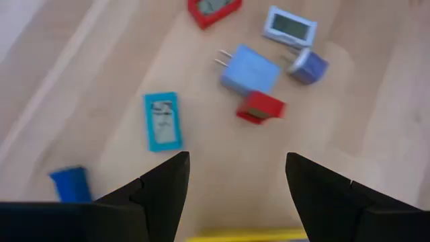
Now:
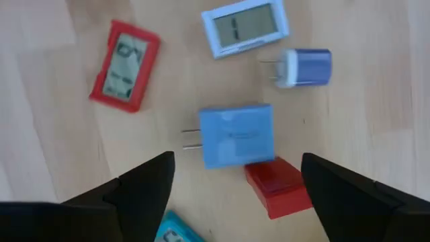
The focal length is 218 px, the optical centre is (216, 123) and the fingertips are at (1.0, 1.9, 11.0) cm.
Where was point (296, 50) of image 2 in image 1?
[310, 50]
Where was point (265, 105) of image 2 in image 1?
[275, 66]
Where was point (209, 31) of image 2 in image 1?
[269, 16]
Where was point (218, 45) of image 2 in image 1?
[269, 26]
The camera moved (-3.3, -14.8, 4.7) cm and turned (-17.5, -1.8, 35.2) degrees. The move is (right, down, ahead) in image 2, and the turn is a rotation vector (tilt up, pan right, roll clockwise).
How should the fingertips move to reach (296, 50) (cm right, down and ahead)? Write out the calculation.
Same point in image 1: (310, 50)
Lens distortion: small
With the camera's turn undone = (310, 50) rotated by (17.5, 1.8, -35.2) degrees = (243, -90)
Disparity in y = -90 - 50 = -140 px
Pixels from centre = -90 - 123 = -213 px
Depth = (focal length · move down - pixels from centre · move ahead) / disparity = (218 · (-14.8) - (-213) · 4.7) / (-140) = (-3226.4 - (-1001.1)) / (-140) = -2225.3 / (-140) = 15.9 cm
Right of the camera = (x - centre x) · depth / focal length = (296 - 216) · 15.9 / 218 = 5.8 cm
Down from the camera = (y - centre y) · depth / focal length = (50 - 123) · 15.9 / 218 = -5.3 cm
From the fingertips = (right, down, depth) - fingertips = (5.8, -5.3, 15.9) - (1.0, 1.9, 11.0) = (4.8, -7.2, 4.9) cm
Would closing now pinch that exact spot? no
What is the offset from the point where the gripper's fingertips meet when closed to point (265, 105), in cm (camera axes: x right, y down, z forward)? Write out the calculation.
Same point in image 1: (275, 66)
Lens distortion: small
With the camera's turn undone = (275, 66) rotated by (17.5, 1.8, -35.2) degrees = (219, -42)
Disparity in y = -42 - 105 = -147 px
Pixels from centre = -42 - 123 = -165 px
Depth = (focal length · move down - pixels from centre · move ahead) / disparity = (218 · (-14.8) - (-165) · 4.7) / (-147) = (-3226.4 - (-775.5)) / (-147) = -2450.9 / (-147) = 16.7 cm
Right of the camera = (x - centre x) · depth / focal length = (265 - 216) · 16.7 / 218 = 3.8 cm
Down from the camera = (y - centre y) · depth / focal length = (105 - 123) · 16.7 / 218 = -1.4 cm
From the fingertips = (right, down, depth) - fingertips = (3.8, -1.4, 16.7) - (1.0, 1.9, 11.0) = (2.8, -3.3, 5.7) cm
Would closing now pinch that exact spot? no
